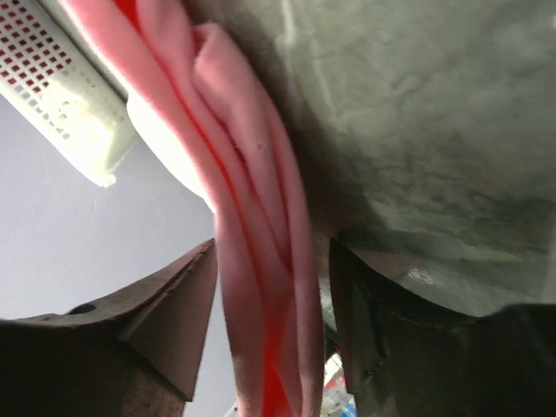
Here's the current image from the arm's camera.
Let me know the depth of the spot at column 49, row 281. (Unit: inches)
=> ~26.6 in
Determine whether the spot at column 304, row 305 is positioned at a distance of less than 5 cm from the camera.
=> No
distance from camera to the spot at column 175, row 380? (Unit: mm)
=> ~96 mm
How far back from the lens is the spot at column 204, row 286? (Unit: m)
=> ~0.126 m
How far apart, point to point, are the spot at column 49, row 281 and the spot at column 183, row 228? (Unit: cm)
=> ~28.0 cm
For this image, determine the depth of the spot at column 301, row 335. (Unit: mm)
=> ~105 mm
